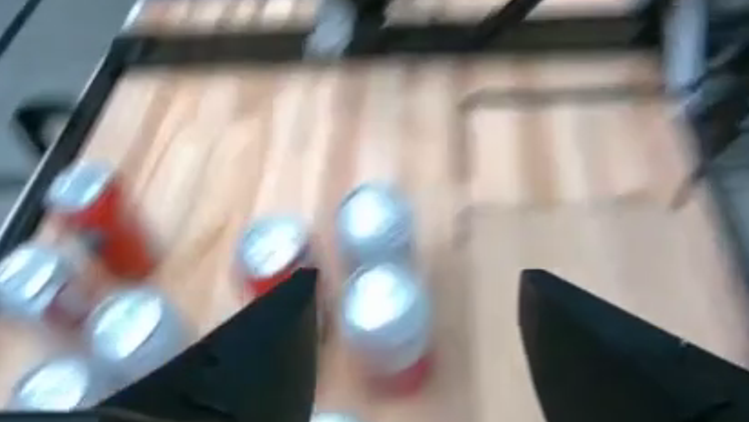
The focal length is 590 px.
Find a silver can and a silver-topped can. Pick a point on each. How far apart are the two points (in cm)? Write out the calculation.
Silver can: pixel (139, 333), depth: about 42.2 cm
Silver-topped can: pixel (35, 288), depth: about 45.4 cm
Gap in the image plane: about 9.7 cm
Depth gap = 45.4 - 42.2 = 3.2 cm
Straight-line distance = sqrt(gap in the image plane^2 + depth gap^2) = sqrt(9.7^2 + 3.2^2) = 10.2 cm
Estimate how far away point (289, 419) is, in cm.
8.2
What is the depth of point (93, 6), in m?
2.656
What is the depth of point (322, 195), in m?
0.668
